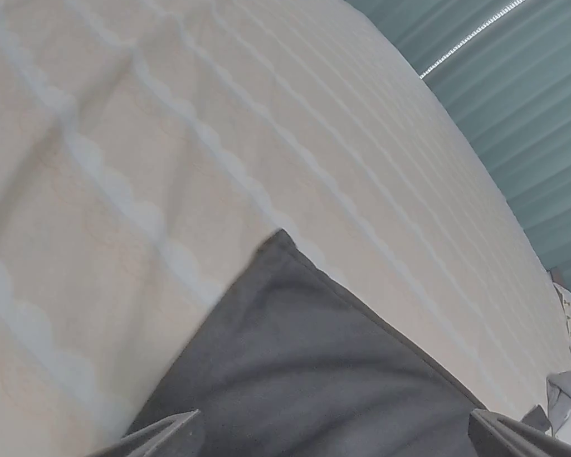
Q: distance from the spot at (486, 267) to the spot at (363, 24)?
A) 129.4 inches
B) 17.1 inches
C) 65.9 inches
D) 33.6 inches
A: D)
Q: Give me the direct distance from the spot at (471, 143) to the spot at (467, 179).
A) 13.0 inches
B) 34.7 inches
C) 56.7 inches
D) 21.3 inches
A: B)
Q: Could you estimate how far the spot at (445, 216) is from the camera?
A) 5.3 inches
B) 16.1 inches
C) 9.2 inches
A: B)
Q: So which is further, the spot at (467, 179) or the spot at (363, 24)?
A) the spot at (467, 179)
B) the spot at (363, 24)
A: B)
Q: Could you check if the spot at (433, 145) is closer to the camera than 30 inches?
A) Yes
B) No
A: A)
Q: Depth of the spot at (118, 261) from the viewer?
A) 5.4 inches
B) 9.9 inches
A: A)
Q: Camera-to-spot at (471, 143) range?
A) 26.9 inches
B) 50.7 inches
C) 14.3 inches
D) 7.6 inches
A: B)
Q: Please report the distance between the lens and the spot at (486, 267).
A) 12.0 inches
B) 16.9 inches
A: B)
